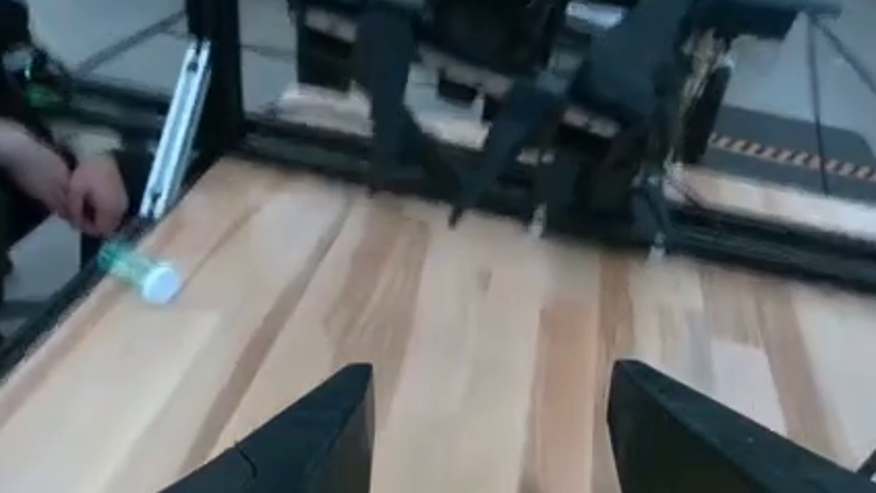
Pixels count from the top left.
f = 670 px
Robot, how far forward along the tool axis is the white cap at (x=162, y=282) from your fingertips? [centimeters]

36.3

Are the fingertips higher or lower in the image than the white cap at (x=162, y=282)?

Lower

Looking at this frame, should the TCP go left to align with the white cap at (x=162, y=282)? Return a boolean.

True

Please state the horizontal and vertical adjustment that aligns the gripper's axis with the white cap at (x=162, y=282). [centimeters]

left: 21.0, then down: 12.3

